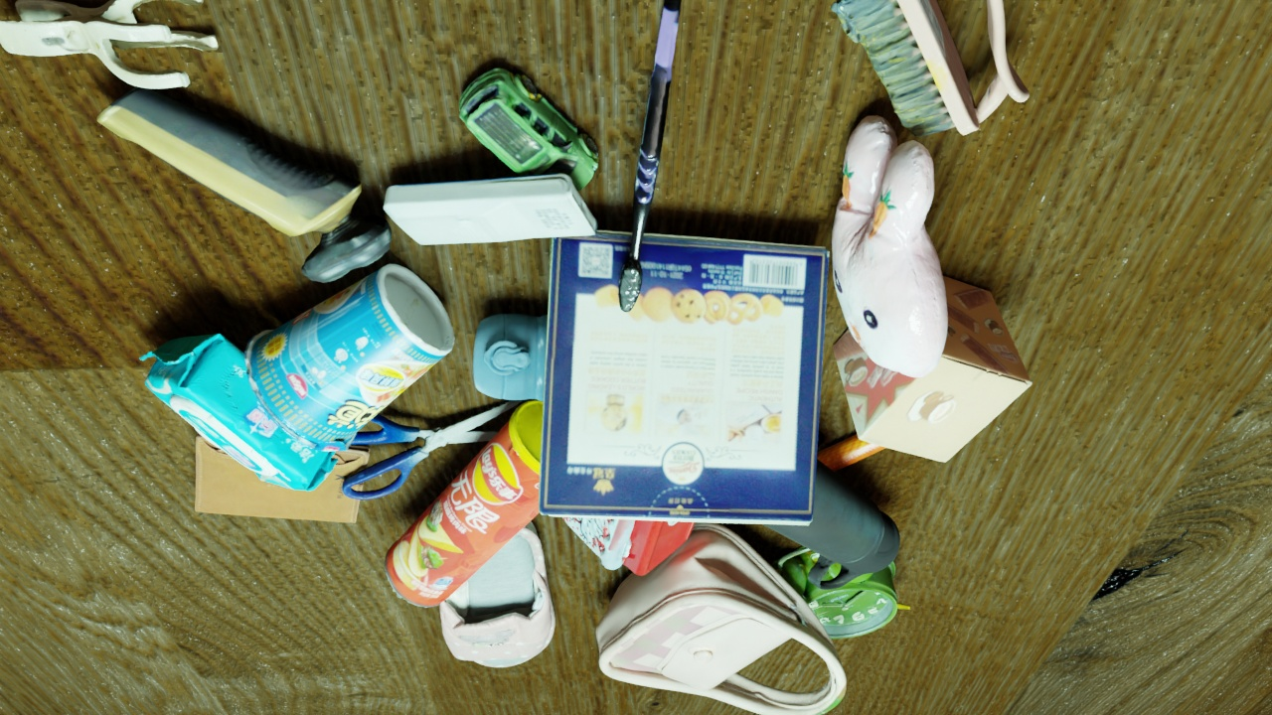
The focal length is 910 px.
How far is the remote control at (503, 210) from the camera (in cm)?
55.0
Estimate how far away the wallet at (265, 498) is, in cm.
74.8
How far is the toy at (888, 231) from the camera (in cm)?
55.8
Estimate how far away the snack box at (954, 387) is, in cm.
64.3
